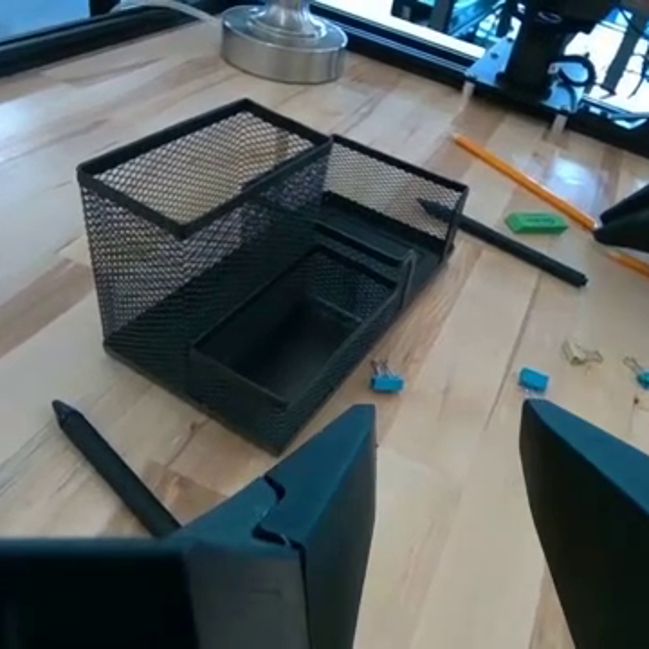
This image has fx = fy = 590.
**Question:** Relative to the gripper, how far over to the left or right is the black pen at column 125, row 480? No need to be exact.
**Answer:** Left 5 inches.

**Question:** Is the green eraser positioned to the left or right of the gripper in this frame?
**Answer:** Right.

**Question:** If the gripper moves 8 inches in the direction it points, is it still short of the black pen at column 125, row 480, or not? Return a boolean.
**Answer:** False

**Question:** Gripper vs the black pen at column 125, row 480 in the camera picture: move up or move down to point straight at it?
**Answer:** Down.

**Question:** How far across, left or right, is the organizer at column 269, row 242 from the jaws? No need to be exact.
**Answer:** Left 3 inches.

